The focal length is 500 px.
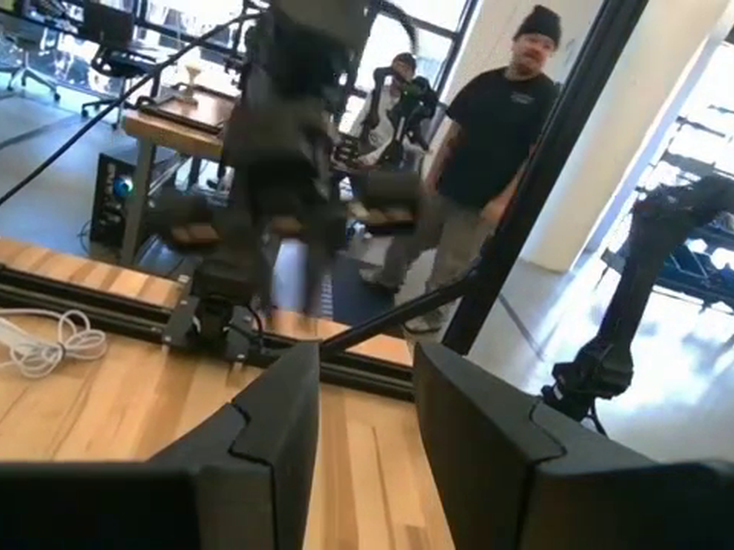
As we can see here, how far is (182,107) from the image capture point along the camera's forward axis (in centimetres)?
209.3

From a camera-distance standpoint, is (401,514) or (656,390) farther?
(656,390)

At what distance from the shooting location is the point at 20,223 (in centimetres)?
241.8

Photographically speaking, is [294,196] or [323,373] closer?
[294,196]

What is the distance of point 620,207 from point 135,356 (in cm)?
478.9

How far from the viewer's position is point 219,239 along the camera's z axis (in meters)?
0.340

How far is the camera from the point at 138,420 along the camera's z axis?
56.8cm

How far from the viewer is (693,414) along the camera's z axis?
3.113 meters

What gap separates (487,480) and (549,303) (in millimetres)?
4183

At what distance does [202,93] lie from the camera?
98.08 inches

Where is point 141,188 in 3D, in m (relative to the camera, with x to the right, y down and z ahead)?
(-0.902, -0.345, 1.908)

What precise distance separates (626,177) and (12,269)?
4.786 m

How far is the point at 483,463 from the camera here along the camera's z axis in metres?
0.072

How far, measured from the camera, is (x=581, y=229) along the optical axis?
4.539 meters

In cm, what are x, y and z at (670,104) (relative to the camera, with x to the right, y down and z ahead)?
(243.9, -137.7, 420.6)

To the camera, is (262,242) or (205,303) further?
(205,303)

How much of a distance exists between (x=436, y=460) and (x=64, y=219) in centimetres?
305.9

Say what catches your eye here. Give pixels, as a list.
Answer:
- person (490, 145)
